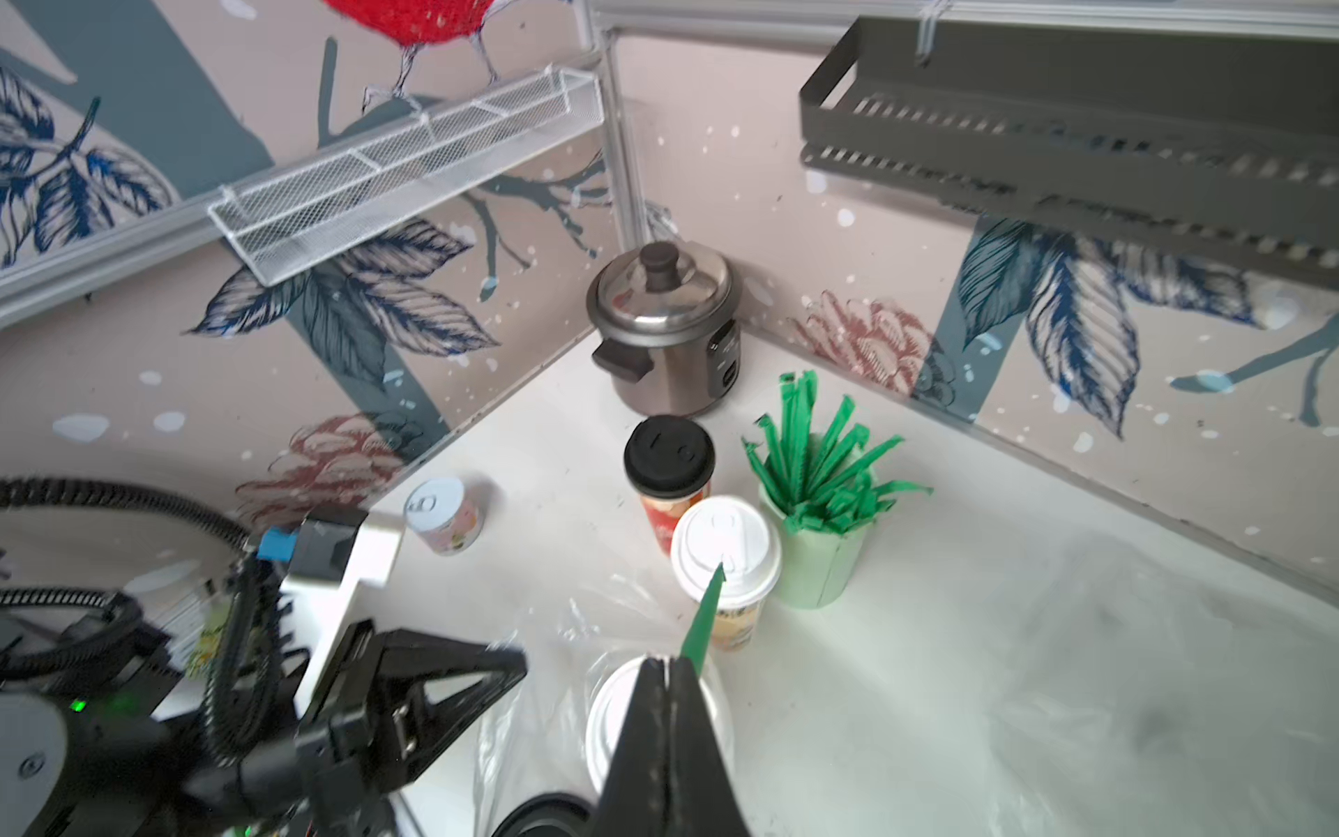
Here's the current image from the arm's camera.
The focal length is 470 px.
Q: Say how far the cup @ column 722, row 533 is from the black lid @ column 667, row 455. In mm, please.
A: Around 89 mm.
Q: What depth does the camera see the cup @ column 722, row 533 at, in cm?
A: Around 38.3 cm.
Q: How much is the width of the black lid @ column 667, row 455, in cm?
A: Around 8.4 cm.
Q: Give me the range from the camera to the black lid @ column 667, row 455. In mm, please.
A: Around 437 mm.
